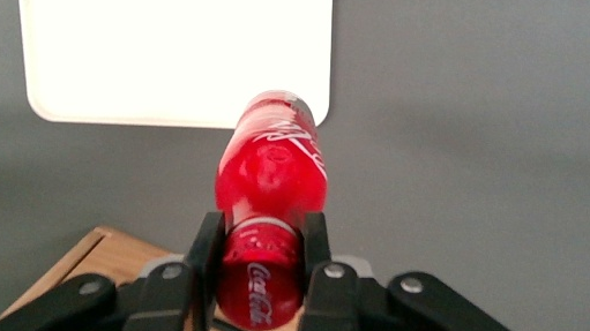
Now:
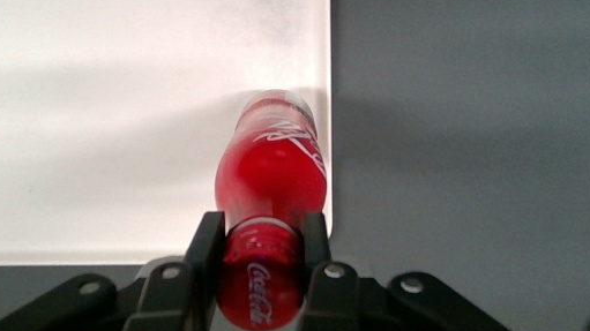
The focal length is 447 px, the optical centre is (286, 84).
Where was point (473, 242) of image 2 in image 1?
[423, 127]
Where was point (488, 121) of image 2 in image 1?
[434, 43]
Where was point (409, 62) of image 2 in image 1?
[382, 1]
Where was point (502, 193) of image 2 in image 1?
[443, 93]
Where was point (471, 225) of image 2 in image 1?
[422, 115]
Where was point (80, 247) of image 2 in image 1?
[161, 116]
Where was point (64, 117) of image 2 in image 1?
[159, 26]
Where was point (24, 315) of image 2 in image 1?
on the gripper
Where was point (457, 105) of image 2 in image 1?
[413, 31]
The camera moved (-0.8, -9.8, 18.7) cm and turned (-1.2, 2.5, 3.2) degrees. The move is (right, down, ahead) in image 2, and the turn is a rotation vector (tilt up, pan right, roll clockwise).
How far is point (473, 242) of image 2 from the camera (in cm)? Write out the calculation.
Match in image 1: (423, 127)
Lens distortion: small
Without the rotation = (423, 127) rotated by (1.2, -2.5, -3.2) degrees = (404, 110)
Disparity in y = 110 - 242 = -132 px
Pixels from centre = 110 - 84 = 26 px
Depth = (focal length × move down - pixels from centre × move ahead) / disparity = (447 × (-9.8) - 26 × 18.7) / (-132) = (-4380.6 - 486.2) / (-132) = -4866.8 / (-132) = 36.9 cm
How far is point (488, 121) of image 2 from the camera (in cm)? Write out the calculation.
Match in image 1: (434, 43)
Lens distortion: small
Without the rotation = (434, 43) rotated by (1.2, -2.5, -3.2) degrees = (410, 27)
Disparity in y = 27 - 121 = -94 px
Pixels from centre = 27 - 84 = -57 px
Depth = (focal length × move down - pixels from centre × move ahead) / disparity = (447 × (-9.8) - (-57) × 18.7) / (-94) = (-4380.6 - (-1065.9)) / (-94) = -3314.7 / (-94) = 35.3 cm
